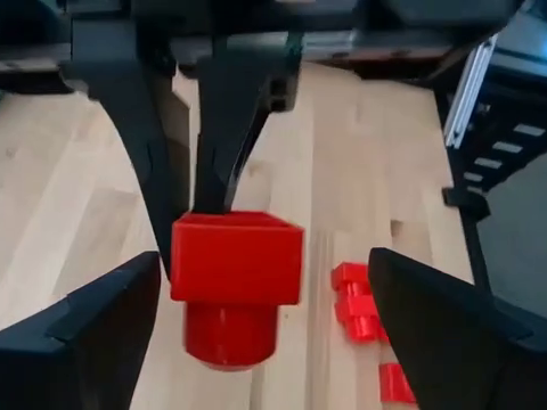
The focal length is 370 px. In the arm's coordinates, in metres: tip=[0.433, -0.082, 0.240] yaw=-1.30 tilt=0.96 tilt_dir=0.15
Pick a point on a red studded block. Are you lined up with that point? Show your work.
Red studded block: at (236, 267)
Spot straight below the gripper: (261, 273)
Error right in the image ≈ -0.011 m
Error up in the image ≈ -0.007 m
Image right, in the arm's axes = (cos(yaw), sin(yaw)) = (cos(-1.30), sin(-1.30)) = (0.267, -0.964)
Image up, in the arm's axes = (-sin(yaw), cos(yaw)) = (0.964, 0.267)
Move = error right × image right + error up × image up = -0.011 × (0.267, -0.964) + (-0.007) × (0.964, 0.267) = (-0.010, 0.009) m
Goal = tip + move = (0.433, -0.082) + (-0.010, 0.009) = (0.423, -0.073) m
Distance to move = √((-0.010)² + 0.009²) = 0.013 m
Lined up (within 0.02 m)? 0.013 < 0.02, so yes
